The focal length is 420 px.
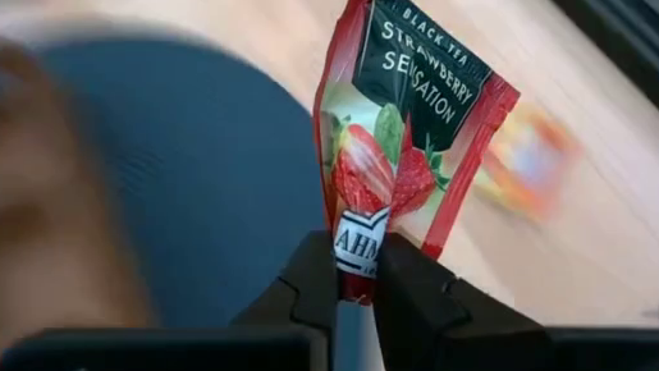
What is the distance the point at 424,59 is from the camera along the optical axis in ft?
0.335

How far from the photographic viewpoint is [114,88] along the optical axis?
10.86 inches

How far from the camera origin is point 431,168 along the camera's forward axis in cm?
10.6

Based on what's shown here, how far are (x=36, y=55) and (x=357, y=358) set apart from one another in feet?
0.992

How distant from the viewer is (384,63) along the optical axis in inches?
3.89

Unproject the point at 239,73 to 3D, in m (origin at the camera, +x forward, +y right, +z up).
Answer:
(0.280, -0.062, 0.078)

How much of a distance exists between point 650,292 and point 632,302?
12 millimetres

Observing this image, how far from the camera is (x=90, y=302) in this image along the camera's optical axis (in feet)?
0.696

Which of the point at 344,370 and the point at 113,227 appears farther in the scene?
the point at 113,227

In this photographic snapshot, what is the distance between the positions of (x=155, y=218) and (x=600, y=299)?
10.09 inches

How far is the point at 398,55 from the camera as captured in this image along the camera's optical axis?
0.100m

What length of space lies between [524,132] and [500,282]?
0.095 metres

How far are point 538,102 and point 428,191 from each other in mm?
210

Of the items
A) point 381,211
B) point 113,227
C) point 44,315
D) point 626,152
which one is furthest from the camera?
point 626,152

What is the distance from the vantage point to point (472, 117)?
10.9cm

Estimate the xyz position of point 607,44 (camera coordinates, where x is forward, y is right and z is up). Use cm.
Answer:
(28.5, 19.0, 9.7)

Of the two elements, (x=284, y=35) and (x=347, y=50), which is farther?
(x=284, y=35)

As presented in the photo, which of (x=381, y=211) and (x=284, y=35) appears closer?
(x=381, y=211)

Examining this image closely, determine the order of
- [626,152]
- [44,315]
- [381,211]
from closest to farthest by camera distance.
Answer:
[381,211], [44,315], [626,152]

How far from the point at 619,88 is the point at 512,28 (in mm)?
81

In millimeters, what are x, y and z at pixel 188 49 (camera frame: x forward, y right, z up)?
(288, -101, 98)

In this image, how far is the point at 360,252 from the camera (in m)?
0.092

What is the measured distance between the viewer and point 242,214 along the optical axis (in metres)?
0.245
